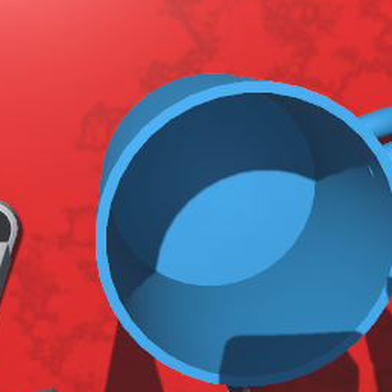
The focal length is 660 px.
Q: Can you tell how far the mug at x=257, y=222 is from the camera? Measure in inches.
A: About 10.3in from the camera.
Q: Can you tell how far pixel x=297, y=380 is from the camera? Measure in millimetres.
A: It's roughly 282mm from the lens.
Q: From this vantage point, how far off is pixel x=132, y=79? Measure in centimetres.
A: 24.7cm.
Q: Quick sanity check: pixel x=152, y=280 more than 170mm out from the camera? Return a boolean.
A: True
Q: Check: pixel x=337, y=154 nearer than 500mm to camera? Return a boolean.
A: True
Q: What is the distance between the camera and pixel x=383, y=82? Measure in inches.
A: About 10.2in.
